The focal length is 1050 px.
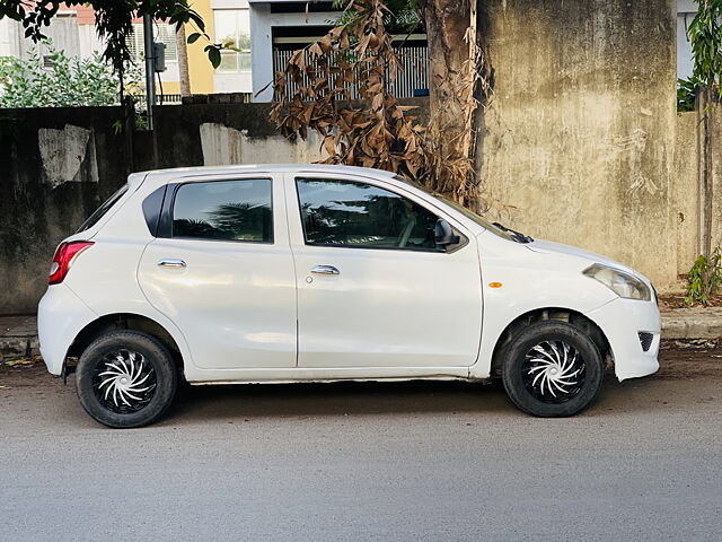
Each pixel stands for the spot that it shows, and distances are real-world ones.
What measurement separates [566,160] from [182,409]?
5345mm

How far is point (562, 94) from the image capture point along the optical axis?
1094 cm

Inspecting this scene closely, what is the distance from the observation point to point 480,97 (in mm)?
10969

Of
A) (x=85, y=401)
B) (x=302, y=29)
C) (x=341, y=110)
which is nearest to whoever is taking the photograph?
(x=85, y=401)

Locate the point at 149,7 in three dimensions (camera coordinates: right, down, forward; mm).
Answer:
(-1975, -2459, 9820)

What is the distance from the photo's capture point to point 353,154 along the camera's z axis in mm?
10375

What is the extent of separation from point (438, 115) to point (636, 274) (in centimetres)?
404

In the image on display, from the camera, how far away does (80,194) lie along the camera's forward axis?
36.1 feet

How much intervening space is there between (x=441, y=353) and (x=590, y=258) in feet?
3.95

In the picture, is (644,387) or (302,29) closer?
(644,387)

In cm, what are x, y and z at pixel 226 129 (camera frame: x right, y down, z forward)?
(-141, -148, 1100)

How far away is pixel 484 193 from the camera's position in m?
11.0

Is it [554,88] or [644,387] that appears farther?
[554,88]

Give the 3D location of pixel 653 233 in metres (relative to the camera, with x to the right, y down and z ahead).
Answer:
(3.08, -0.40, 11.05)

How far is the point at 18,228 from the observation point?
10969 millimetres

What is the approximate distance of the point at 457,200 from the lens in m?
10.6

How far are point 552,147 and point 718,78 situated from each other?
1945 millimetres

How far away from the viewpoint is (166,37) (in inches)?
1355

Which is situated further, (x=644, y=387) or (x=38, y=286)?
(x=38, y=286)

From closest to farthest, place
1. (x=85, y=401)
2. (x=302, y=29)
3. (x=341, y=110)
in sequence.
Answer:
(x=85, y=401)
(x=341, y=110)
(x=302, y=29)

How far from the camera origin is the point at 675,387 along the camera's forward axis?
310 inches

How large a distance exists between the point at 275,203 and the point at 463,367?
1647 mm

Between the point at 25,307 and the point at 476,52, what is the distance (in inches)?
212
